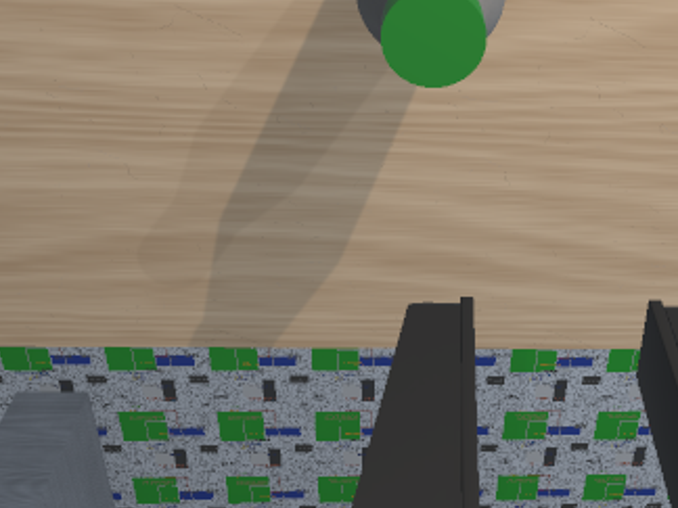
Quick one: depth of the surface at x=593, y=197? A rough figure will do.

Roughly 41 cm.

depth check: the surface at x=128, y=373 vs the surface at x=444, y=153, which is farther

It's the surface at x=128, y=373.

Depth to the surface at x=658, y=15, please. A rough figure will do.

35 cm, roughly.

